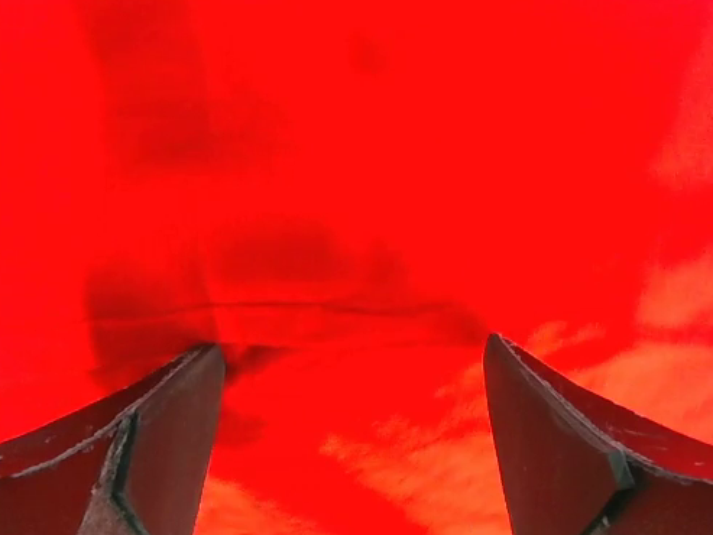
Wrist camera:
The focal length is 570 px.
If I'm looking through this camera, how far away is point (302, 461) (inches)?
Depth: 6.6 inches.
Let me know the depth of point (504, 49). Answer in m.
It's about 0.127 meters away.
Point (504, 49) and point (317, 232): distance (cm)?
I get 5.9 centimeters.
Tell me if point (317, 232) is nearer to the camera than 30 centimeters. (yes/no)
Yes
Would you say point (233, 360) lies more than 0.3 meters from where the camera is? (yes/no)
No
